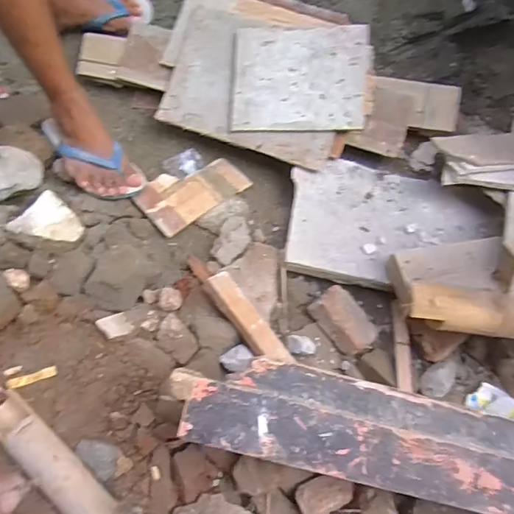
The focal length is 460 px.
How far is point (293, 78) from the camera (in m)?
0.846
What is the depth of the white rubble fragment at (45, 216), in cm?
76.6
